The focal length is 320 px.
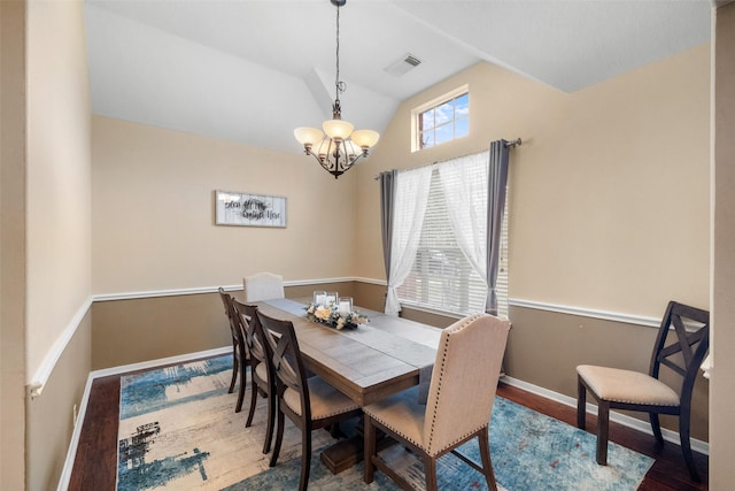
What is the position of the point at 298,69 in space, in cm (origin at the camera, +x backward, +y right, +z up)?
(-361, -79, 199)

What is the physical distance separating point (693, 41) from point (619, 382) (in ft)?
7.27

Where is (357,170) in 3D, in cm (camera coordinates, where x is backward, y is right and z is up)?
(-508, -16, 119)

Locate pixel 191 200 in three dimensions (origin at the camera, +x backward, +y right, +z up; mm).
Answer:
(-3795, -2104, 535)

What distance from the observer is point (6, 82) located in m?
1.11

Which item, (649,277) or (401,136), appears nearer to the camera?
(649,277)

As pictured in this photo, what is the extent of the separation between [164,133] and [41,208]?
2.68 meters

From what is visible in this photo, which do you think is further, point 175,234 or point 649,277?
point 175,234

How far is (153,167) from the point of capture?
11.7 ft

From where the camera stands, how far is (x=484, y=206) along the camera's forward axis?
10.7 feet

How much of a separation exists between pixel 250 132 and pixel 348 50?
163 cm

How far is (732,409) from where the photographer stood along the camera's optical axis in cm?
129

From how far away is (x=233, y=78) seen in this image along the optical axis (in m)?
3.52

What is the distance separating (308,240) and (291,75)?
85.6 inches

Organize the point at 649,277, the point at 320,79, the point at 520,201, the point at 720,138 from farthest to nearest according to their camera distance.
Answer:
1. the point at 320,79
2. the point at 520,201
3. the point at 649,277
4. the point at 720,138

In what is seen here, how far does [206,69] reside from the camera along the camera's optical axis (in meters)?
3.34

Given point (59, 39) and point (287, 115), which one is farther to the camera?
point (287, 115)

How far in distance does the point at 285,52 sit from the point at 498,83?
2.20m

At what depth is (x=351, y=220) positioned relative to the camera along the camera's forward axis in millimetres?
5156

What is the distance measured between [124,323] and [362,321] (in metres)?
2.74

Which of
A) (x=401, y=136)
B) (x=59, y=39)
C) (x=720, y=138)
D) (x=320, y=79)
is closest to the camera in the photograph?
(x=720, y=138)

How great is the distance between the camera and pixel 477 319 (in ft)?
4.90

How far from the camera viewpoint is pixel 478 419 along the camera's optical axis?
5.57ft
